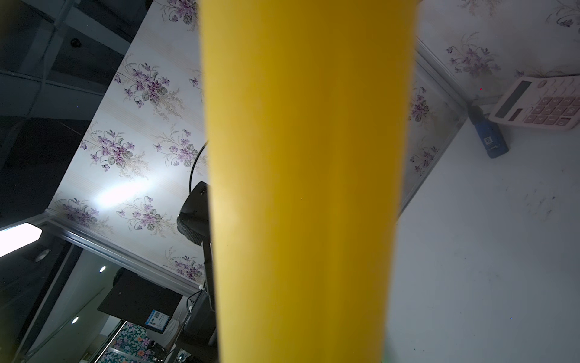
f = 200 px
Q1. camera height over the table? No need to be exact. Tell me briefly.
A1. It's 49 cm up.

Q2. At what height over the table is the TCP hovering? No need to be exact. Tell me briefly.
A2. I'd estimate 45 cm.

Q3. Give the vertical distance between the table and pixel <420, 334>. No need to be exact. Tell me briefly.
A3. Its height is 0 cm.

